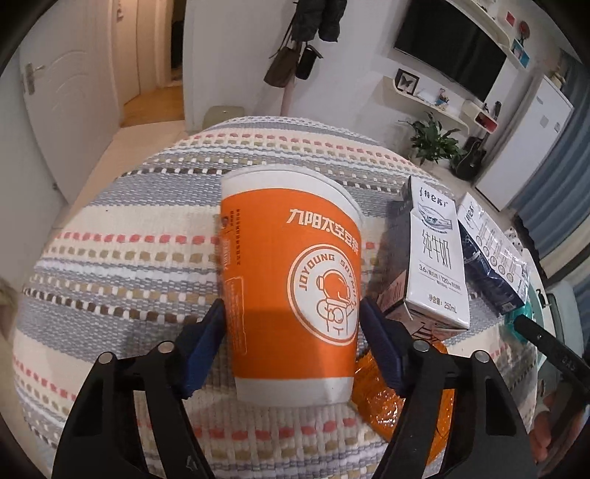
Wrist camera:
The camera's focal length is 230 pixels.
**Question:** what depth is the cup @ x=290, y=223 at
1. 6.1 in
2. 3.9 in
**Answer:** 2

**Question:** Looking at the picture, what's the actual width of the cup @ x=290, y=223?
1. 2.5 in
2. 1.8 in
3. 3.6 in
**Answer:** 1

